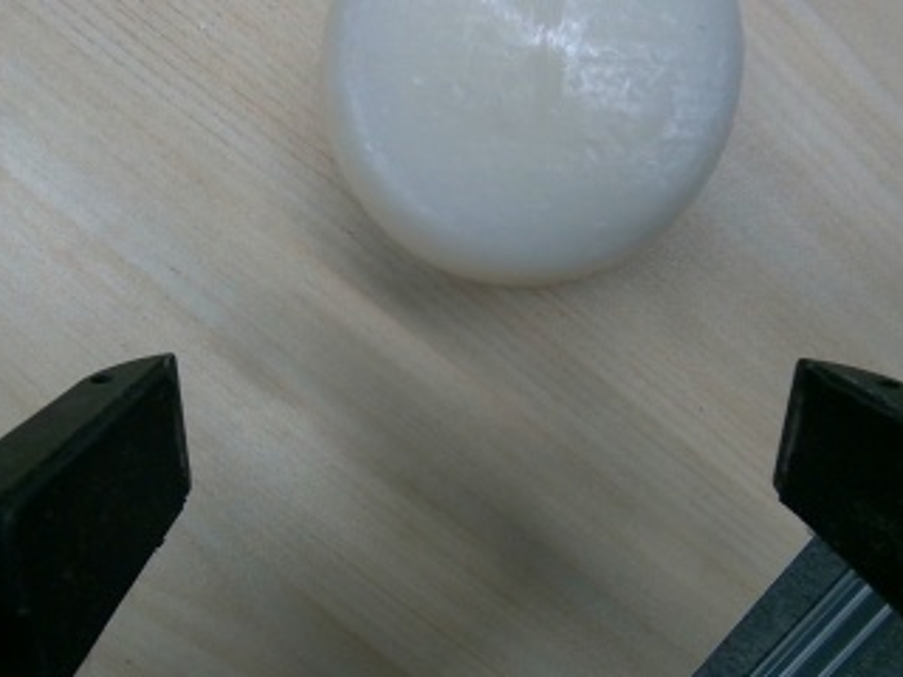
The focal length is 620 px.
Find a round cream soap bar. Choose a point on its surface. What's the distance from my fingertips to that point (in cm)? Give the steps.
Where the fingertips would meet: pixel (473, 373), depth: about 11.2 cm
Round cream soap bar: pixel (531, 114), depth: about 8.8 cm
Forward = object depth - fingertip depth = 8.8 - 11.2 = -2.4 cm
Right of the fingertips: about 0.6 cm
Down from the fingertips: about -3.9 cm
Total distance = sqrt(forward^2 + right^2 + down^2) = sqrt((-2.4)^2 + 0.6^2 + (-3.9)^2) = 4.6 cm
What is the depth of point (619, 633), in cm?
14.1
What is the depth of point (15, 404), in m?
0.132
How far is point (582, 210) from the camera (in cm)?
9.0
